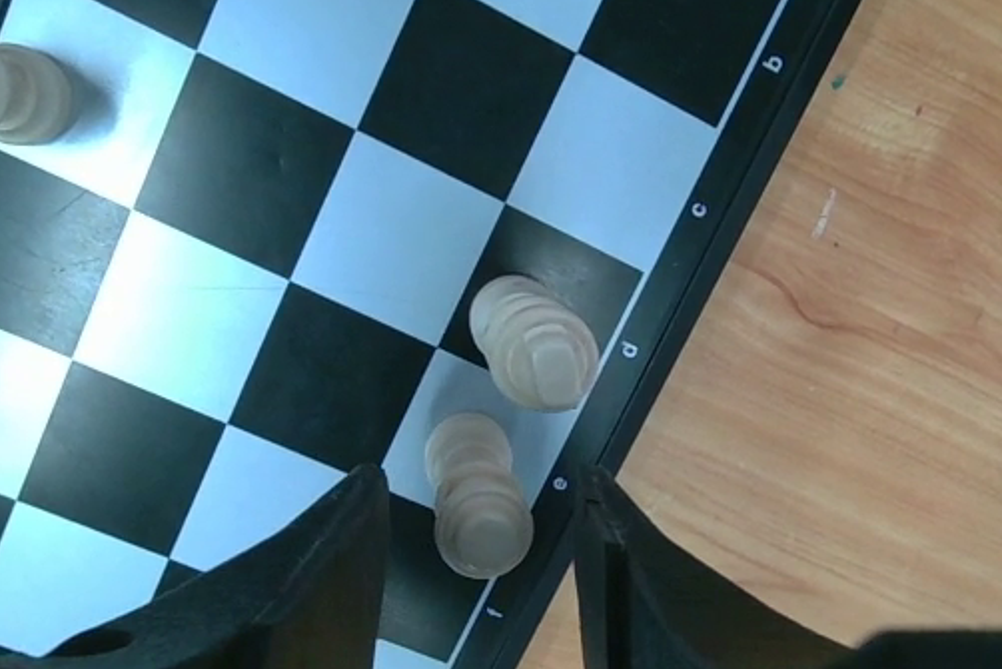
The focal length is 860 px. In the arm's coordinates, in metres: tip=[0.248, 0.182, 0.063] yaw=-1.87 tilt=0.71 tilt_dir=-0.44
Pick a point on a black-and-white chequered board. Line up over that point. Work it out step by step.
Black-and-white chequered board: at (426, 96)
Going straight down, the gripper lands at: (481, 488)
Gap right in the picture ≈ -0.009 m
Gap up in the picture ≈ 0.069 m
Picture right, in the arm's axes = (cos(yaw), sin(yaw)) = (cos(-1.87), sin(-1.87)) = (-0.295, -0.956)
Picture up, in the arm's axes = (-sin(yaw), cos(yaw)) = (0.956, -0.295)
Move = gap right × picture right + gap up × picture up = -0.009 × (-0.295, -0.956) + 0.069 × (0.956, -0.295) = (0.069, -0.012) m
New position = tip + move = (0.248, 0.182) + (0.069, -0.012) = (0.317, 0.170) m
Distance to move = √(0.069² + (-0.012)²) = 0.070 m
Lined up before moving (within 0.02 m)? 0.070 ≥ 0.02, so no
